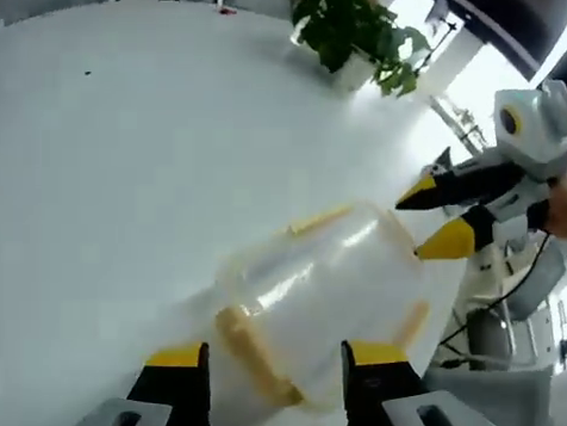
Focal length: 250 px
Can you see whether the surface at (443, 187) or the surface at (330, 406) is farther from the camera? the surface at (443, 187)
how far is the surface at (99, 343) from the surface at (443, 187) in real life about 0.314 m
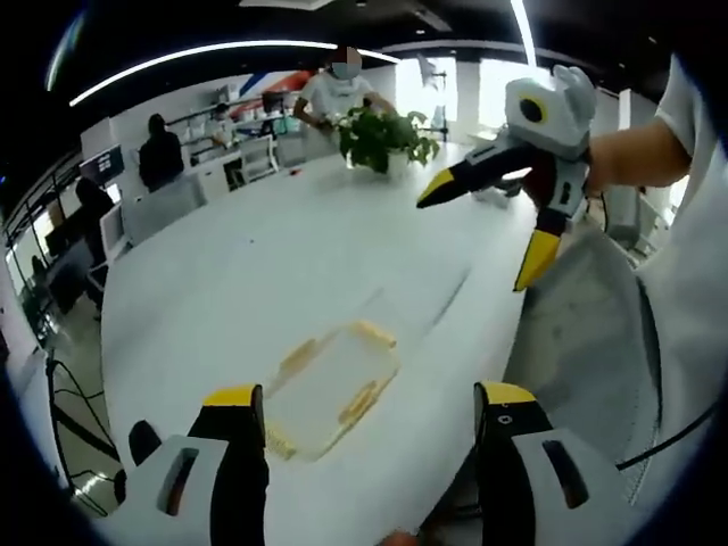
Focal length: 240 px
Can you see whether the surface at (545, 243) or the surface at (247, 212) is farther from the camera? the surface at (247, 212)
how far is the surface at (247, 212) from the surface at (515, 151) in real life about 0.769 m
